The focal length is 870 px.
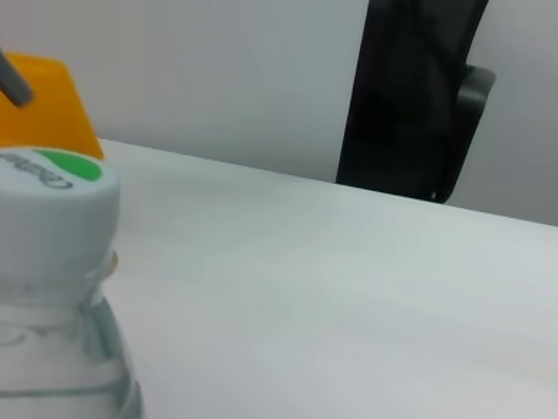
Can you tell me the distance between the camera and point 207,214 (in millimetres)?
686

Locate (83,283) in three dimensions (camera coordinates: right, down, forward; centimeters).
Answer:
(-3.8, 1.4, 16.7)

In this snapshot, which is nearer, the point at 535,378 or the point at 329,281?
the point at 535,378

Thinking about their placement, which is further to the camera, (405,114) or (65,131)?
(405,114)

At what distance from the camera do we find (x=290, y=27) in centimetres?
82.0

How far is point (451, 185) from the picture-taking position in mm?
1849

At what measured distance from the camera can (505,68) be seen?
2.35m

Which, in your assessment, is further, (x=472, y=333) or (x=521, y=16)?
(x=521, y=16)

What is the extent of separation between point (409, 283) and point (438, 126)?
1.44 meters

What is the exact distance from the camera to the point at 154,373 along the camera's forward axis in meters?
0.45

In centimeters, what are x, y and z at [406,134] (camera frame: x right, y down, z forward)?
(29.2, -17.4, 204.0)

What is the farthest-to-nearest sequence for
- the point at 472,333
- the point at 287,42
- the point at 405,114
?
1. the point at 405,114
2. the point at 287,42
3. the point at 472,333

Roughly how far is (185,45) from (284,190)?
0.579 feet

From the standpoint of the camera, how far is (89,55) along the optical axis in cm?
83.3

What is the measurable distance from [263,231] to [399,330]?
0.16m

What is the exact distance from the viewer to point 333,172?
2.846 ft

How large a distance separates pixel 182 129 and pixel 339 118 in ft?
0.50

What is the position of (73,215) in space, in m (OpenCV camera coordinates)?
(-0.038, 0.001, 0.158)

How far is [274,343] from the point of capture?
50.3cm

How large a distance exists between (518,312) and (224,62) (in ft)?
1.22

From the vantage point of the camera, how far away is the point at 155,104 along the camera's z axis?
848 millimetres

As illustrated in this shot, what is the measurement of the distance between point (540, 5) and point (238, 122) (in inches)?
65.14

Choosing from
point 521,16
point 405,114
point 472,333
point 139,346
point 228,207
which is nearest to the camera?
point 139,346
